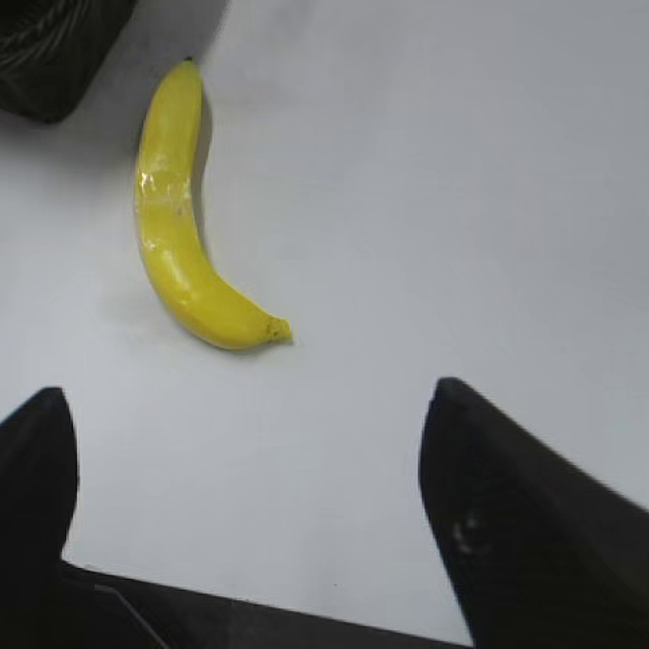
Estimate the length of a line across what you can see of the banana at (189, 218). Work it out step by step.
True span ≈ 14.8 cm
Opposite edges: (150, 108), (235, 347)
Apparent span = √((235 − 150)² + (347 − 108)²) = 254 px
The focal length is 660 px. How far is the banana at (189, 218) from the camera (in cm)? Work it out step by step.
Depth = focal length × true span / apparent span = 660 × 14.8 / 254 = 38.5 cm
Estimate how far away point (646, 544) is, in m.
0.07
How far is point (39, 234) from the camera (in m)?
0.39
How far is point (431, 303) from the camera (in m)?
0.39
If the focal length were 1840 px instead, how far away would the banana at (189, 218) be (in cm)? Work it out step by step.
Depth = focal length × true span / apparent span = 1840 × 14.8 / 254 = 107.2 cm
